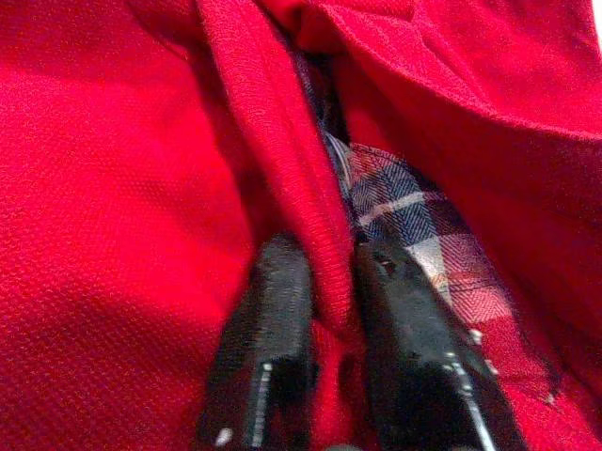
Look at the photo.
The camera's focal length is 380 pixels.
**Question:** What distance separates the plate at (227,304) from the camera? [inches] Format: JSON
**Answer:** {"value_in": null}

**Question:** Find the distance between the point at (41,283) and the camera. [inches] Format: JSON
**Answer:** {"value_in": 2.4}

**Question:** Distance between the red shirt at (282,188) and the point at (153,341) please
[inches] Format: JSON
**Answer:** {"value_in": 1.6}

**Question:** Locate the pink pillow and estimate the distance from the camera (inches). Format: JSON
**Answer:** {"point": null, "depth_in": null}

